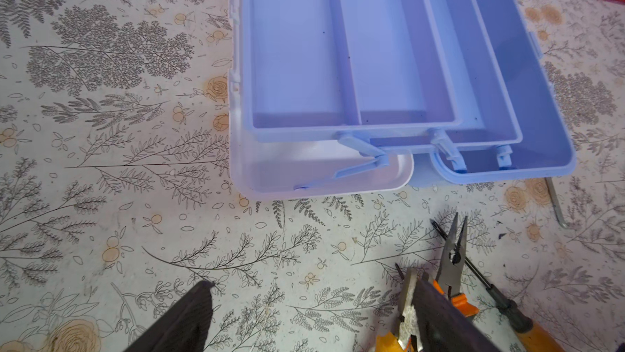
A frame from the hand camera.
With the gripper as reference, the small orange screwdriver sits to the right.
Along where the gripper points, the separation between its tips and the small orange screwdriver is 6 cm.
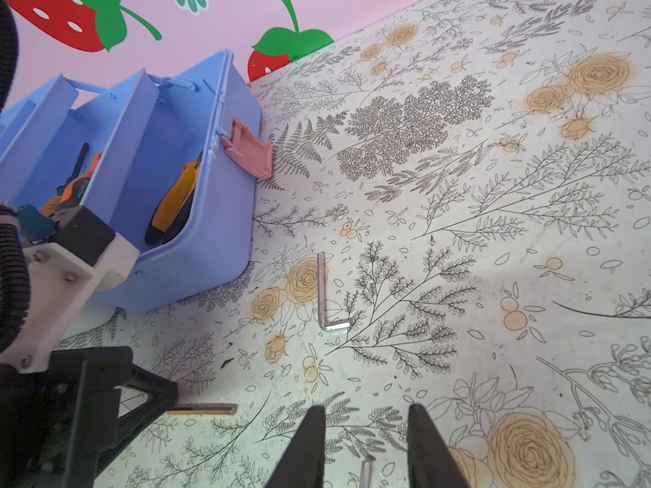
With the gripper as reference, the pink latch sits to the left.
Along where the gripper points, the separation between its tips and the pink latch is 27 cm.
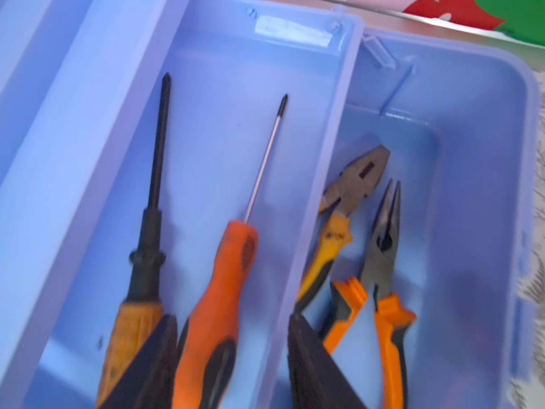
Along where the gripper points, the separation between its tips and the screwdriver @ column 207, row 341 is 1 cm.
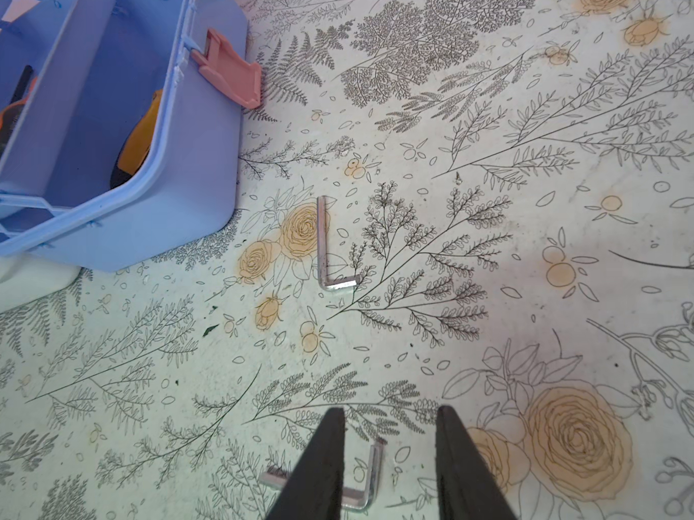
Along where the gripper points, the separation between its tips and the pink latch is 25 cm.
